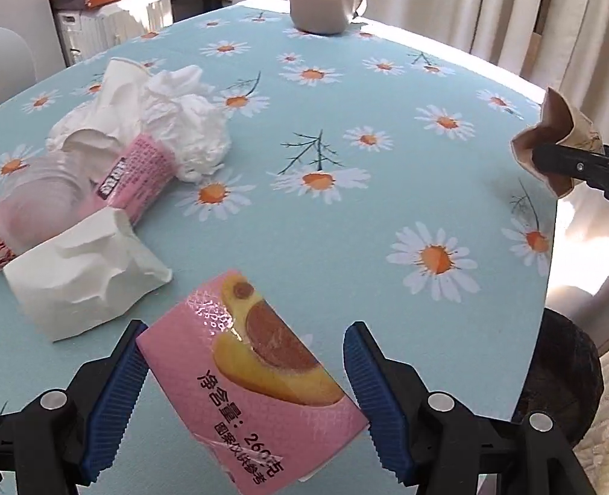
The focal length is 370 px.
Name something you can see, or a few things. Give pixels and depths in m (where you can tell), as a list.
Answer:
- daisy tablecloth [307, 252]: 0.222 m
- dark round bin [566, 377]
- clear plastic cup [48, 206]
- pink snack packet [254, 384]: 0.092 m
- crushed white cup [82, 277]: 0.155 m
- pink wrapper [134, 169]: 0.202 m

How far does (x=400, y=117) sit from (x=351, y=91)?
6.2cm

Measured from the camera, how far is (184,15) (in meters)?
1.089

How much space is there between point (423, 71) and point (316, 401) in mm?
453

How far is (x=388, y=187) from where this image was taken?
267mm

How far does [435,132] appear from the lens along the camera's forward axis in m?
0.326

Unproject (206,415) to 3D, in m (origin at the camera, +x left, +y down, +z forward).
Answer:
(0.025, 0.045, 0.089)

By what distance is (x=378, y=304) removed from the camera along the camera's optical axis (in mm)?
203

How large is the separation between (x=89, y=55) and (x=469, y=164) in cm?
111.9

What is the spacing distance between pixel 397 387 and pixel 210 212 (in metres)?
0.181

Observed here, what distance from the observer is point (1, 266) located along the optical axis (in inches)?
6.94

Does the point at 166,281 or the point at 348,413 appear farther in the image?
the point at 166,281

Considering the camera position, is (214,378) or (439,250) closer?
(214,378)

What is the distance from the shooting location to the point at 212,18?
0.523 metres

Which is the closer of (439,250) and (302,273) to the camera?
(302,273)

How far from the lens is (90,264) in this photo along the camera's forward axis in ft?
0.519

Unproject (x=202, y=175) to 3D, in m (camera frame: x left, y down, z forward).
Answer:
(0.071, -0.050, 0.249)

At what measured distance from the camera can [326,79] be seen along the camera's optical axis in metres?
0.377
